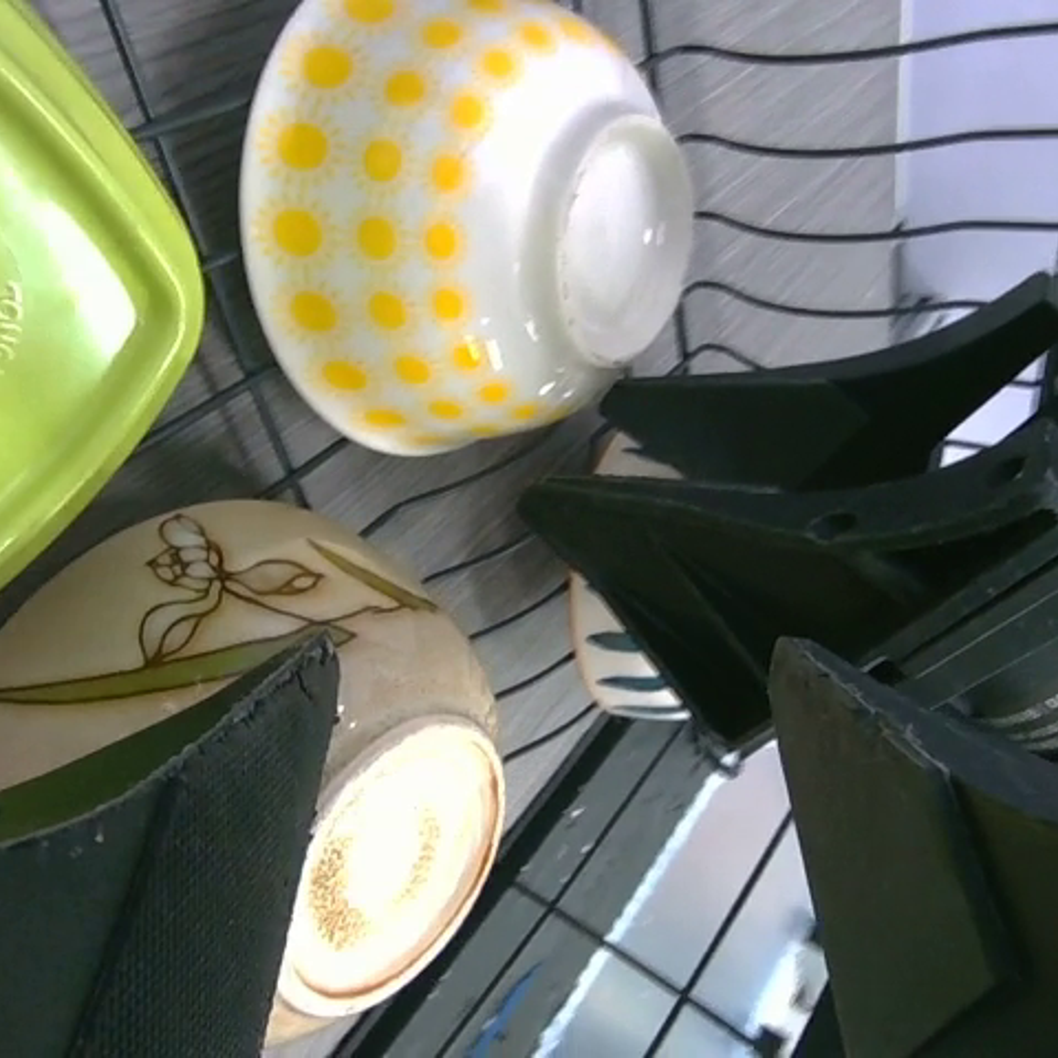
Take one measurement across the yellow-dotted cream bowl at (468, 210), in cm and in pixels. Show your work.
True size: about 10.2 cm
Opposite edges: (243, 227), (691, 227)
Apparent size = 691 - 243 = 448 px
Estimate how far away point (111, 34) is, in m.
0.168
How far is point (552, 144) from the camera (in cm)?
17.4
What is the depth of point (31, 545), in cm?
11.4
